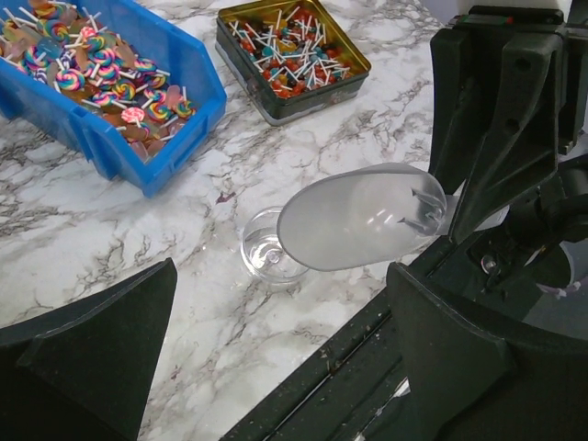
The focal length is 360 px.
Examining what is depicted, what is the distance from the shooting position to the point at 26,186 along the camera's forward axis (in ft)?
1.276

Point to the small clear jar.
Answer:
(271, 256)

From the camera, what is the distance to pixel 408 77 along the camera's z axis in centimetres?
61.8

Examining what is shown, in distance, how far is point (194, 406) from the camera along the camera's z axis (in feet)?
1.144

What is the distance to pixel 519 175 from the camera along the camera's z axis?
8.98 inches

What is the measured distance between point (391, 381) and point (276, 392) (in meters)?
0.134

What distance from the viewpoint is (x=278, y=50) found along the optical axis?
21.37 inches

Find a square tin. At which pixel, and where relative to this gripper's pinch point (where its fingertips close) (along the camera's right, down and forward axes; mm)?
(277, 109), offset (-20, -170, 325)

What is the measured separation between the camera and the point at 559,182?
428mm

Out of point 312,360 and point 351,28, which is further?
point 351,28

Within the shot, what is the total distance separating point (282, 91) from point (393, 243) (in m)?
0.376

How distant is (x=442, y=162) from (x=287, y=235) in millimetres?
132

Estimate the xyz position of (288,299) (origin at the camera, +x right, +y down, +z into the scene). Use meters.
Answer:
(-0.009, 0.086, 0.414)

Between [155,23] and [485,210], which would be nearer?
[485,210]

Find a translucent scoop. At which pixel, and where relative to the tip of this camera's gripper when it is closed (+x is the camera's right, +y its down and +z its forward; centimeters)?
(354, 216), offset (3.5, -2.3, 2.9)

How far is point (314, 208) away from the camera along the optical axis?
0.163 m

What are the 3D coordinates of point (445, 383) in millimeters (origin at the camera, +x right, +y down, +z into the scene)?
(38, 41, 93)

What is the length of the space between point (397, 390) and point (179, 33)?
460mm

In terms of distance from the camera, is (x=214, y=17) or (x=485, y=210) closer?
(x=485, y=210)

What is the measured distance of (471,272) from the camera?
491 mm
